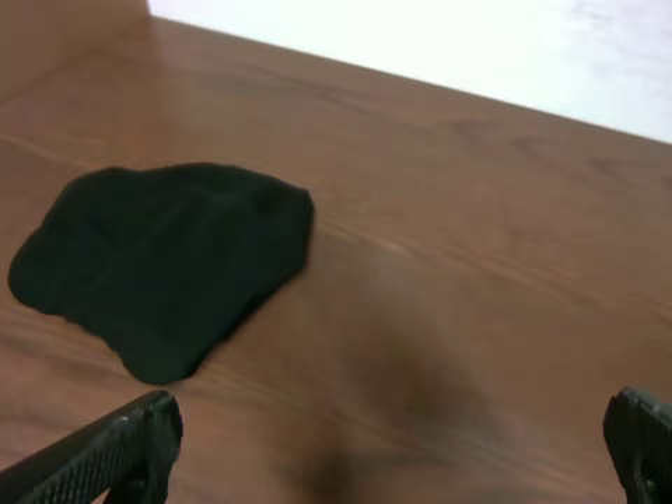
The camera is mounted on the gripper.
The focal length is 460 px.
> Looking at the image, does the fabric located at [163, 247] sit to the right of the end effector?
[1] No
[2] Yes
1
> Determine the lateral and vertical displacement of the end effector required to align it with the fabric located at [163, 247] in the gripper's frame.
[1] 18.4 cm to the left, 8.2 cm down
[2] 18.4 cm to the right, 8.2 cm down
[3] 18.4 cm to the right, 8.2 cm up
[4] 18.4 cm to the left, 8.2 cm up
1
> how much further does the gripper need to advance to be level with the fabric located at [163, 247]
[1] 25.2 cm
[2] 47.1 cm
1
